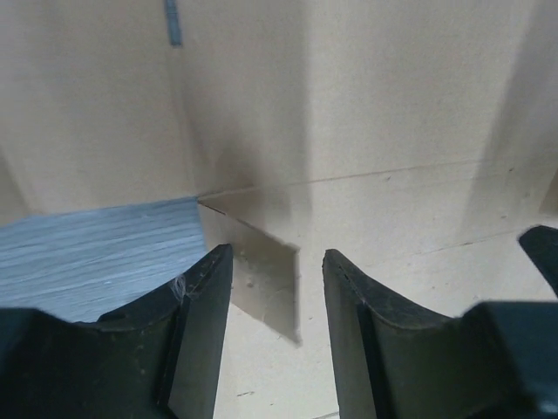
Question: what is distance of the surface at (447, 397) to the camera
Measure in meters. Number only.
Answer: 0.046

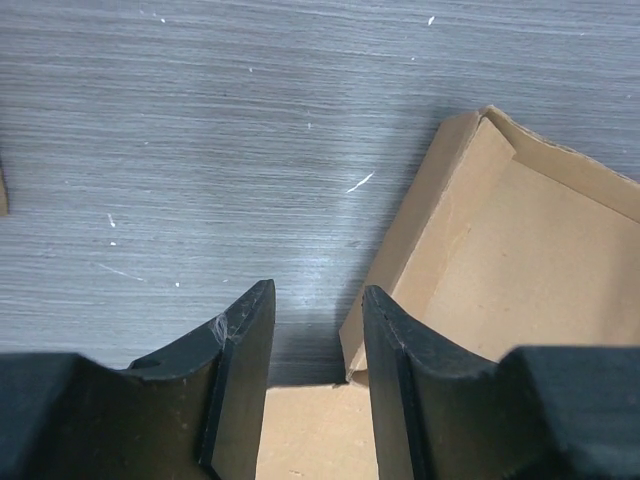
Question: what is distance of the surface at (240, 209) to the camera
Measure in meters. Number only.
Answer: 0.292

